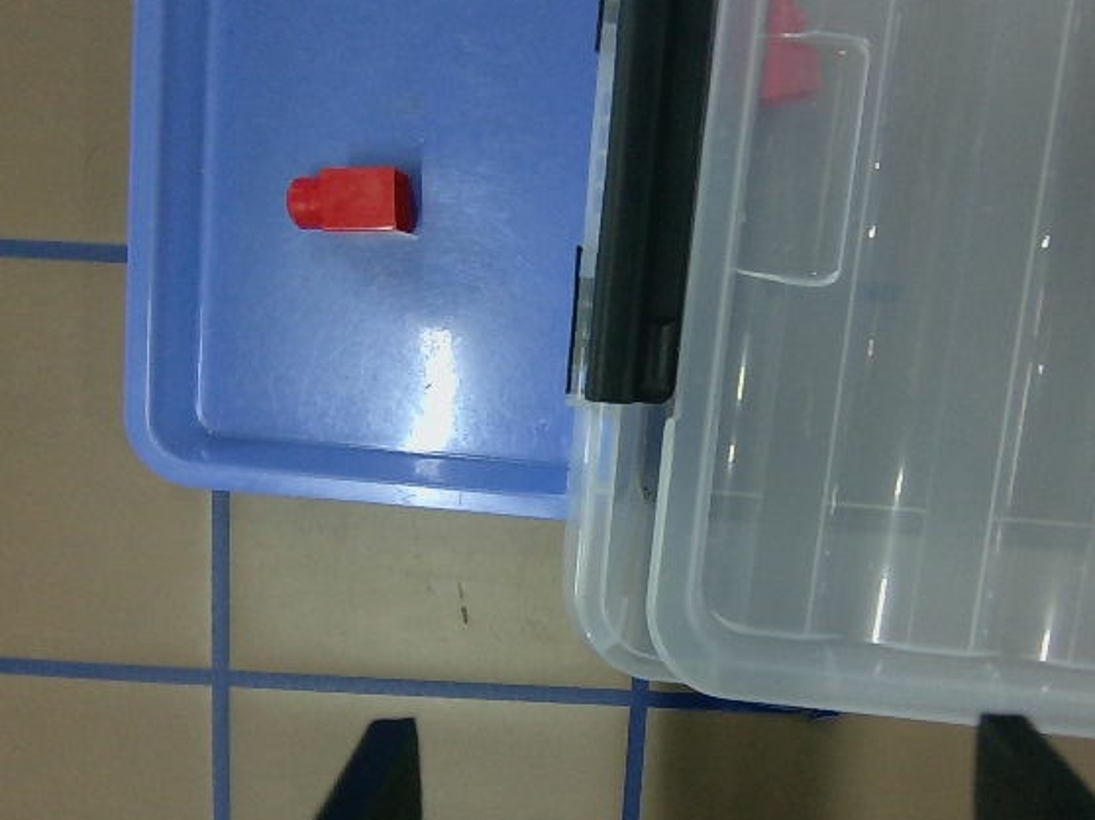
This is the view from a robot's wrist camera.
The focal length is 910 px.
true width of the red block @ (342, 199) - 3.0 cm
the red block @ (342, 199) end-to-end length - 6.3 cm
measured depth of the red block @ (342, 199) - 45.6 cm
